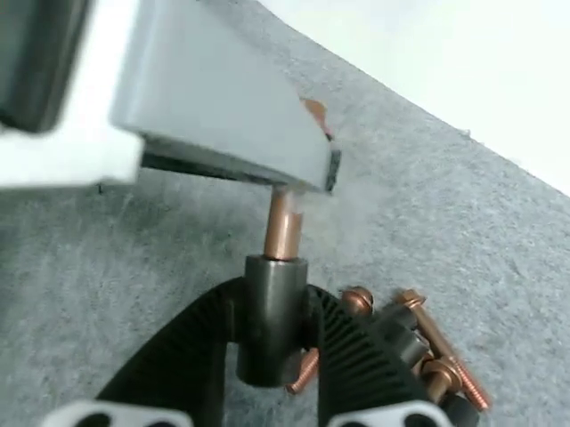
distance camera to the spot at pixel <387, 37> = 51.6 cm
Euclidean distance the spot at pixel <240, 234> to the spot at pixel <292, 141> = 19.3 cm
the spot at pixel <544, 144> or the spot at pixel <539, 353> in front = The spot at pixel <539, 353>
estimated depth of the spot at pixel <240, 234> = 27.8 cm
